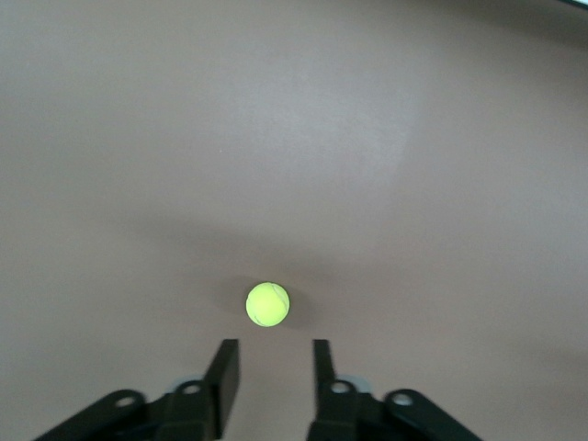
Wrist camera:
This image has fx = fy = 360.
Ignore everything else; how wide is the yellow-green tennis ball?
Roughly 2.4 in.

